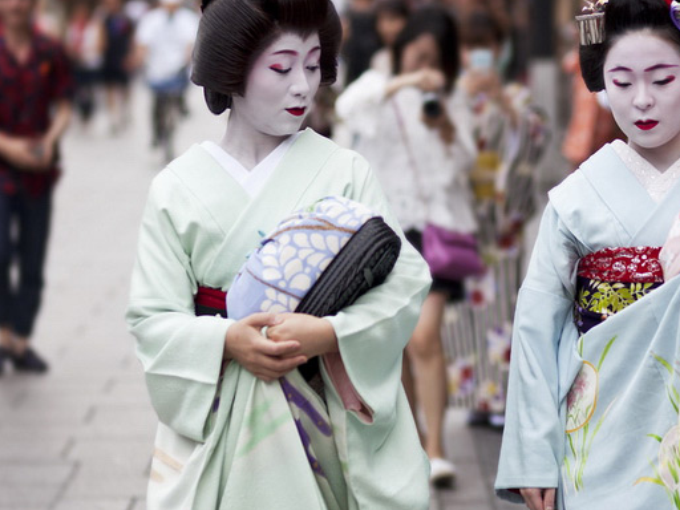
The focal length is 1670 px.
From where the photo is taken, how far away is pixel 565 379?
342cm

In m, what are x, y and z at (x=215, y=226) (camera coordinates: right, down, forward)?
(-0.25, -0.06, 3.34)

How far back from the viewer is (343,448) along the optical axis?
11.1ft

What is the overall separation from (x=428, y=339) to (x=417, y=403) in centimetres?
44

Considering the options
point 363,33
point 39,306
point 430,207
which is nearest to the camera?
point 430,207

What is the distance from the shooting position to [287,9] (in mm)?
3371

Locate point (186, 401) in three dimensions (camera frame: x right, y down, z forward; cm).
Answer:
(-30, 29, 329)

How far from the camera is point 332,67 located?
3.60 metres

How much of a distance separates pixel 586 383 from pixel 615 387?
7cm

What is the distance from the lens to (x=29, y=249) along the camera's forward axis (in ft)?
27.3

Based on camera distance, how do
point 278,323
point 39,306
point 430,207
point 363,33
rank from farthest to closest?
point 363,33 → point 39,306 → point 430,207 → point 278,323

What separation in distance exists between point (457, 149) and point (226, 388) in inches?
134

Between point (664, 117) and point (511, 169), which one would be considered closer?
point (664, 117)

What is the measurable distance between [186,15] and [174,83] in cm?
113

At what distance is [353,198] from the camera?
136 inches

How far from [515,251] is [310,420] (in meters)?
3.85

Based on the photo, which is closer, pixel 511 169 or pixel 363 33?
pixel 511 169

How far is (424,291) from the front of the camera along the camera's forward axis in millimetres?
3436

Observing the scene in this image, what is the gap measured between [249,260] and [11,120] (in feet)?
16.9

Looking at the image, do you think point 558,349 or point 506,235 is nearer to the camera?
point 558,349

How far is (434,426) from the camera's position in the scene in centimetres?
630

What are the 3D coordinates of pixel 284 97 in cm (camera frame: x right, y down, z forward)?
(-11, -32, 340)

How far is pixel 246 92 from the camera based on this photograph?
3.43 m
